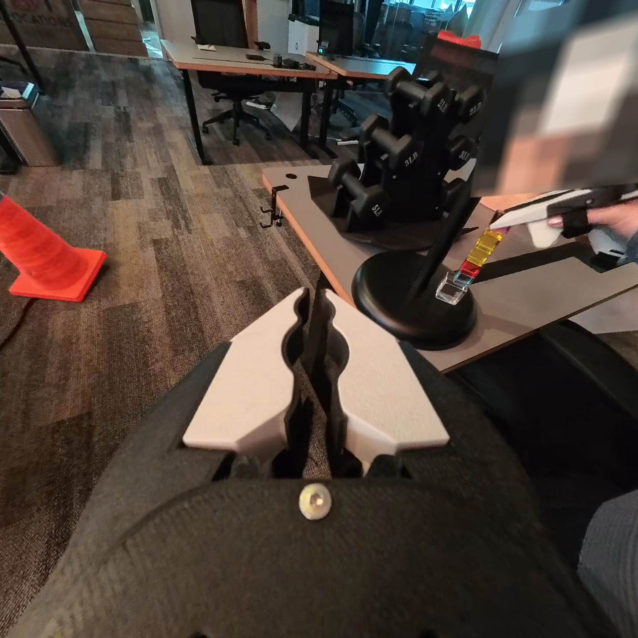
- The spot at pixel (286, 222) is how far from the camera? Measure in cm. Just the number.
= 188.0
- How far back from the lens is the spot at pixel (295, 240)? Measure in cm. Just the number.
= 177.0
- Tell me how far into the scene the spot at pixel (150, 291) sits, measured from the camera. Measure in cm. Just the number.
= 133.9
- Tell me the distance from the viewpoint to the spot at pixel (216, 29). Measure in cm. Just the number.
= 237.4
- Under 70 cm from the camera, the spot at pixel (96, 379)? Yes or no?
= no
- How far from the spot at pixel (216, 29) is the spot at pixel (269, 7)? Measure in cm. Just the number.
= 332.0
